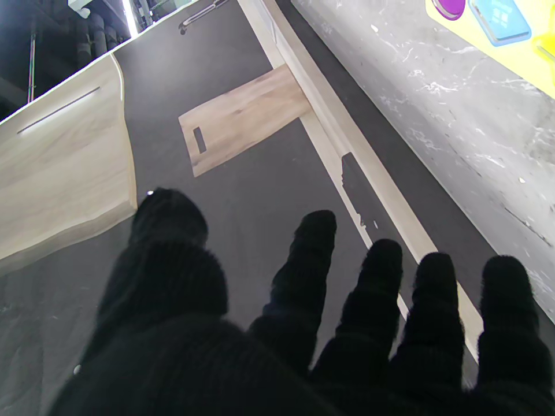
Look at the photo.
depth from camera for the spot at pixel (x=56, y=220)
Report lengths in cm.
80.2
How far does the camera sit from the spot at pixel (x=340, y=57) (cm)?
54.9
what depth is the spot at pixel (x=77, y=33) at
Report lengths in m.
2.964
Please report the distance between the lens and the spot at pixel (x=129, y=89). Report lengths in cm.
92.2
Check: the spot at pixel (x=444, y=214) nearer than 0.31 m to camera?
No
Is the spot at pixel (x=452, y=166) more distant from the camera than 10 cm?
Yes
